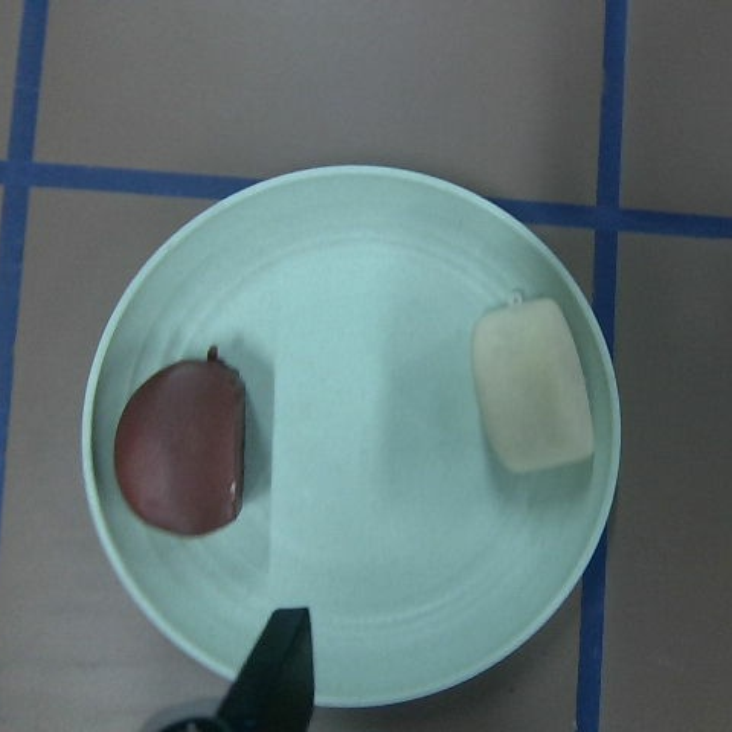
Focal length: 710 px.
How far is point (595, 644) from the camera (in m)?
0.28
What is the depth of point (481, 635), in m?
0.27
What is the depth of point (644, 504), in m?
0.29
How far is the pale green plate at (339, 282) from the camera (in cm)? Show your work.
Physical size ≈ 19.1 cm
Opposite edges: (94, 359), (608, 508)
Size in pixels = sqrt((608 - 94)^2 + (508 - 359)^2) = 535 px
Depth = focal length * physical size / size in pixels = 710 * 19.1 / 535 = 25.3 cm
